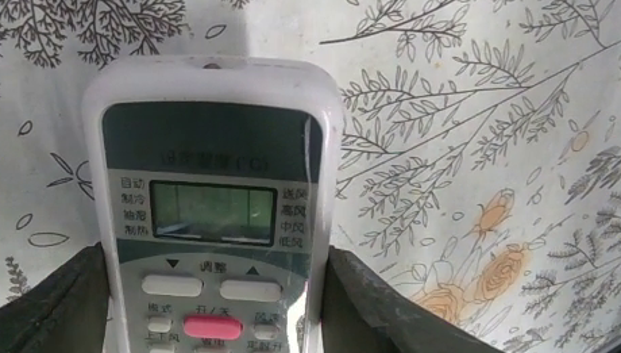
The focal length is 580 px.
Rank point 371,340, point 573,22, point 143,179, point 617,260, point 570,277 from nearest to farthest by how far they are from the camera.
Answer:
point 371,340, point 143,179, point 573,22, point 570,277, point 617,260

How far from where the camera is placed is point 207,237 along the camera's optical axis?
127 millimetres

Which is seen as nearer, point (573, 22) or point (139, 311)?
point (139, 311)

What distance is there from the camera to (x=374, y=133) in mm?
186

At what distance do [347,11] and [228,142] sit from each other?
6.3 centimetres

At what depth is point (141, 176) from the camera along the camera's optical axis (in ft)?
0.39

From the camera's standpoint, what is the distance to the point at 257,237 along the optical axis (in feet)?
0.42

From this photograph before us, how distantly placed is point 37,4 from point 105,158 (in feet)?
0.12

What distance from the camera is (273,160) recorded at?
0.389ft

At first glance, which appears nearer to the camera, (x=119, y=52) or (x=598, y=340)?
(x=119, y=52)

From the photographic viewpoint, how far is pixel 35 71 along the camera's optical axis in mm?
120

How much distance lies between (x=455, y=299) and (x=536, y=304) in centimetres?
6.6

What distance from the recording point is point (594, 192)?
0.28 metres

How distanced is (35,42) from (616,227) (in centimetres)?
28.7

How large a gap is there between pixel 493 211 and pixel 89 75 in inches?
6.76

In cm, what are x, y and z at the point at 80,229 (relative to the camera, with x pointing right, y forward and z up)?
(-5.9, 14.3, -1.4)

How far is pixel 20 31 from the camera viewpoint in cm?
11.5

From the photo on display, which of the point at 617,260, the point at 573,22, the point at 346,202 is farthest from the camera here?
the point at 617,260

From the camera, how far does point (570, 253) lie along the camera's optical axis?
29.3 cm

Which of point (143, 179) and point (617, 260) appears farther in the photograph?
point (617, 260)

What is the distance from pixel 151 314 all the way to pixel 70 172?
40 millimetres

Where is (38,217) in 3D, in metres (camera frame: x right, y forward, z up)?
(-0.067, 0.135, -0.010)

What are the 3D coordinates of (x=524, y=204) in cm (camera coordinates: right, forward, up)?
(8.7, 25.3, -1.2)
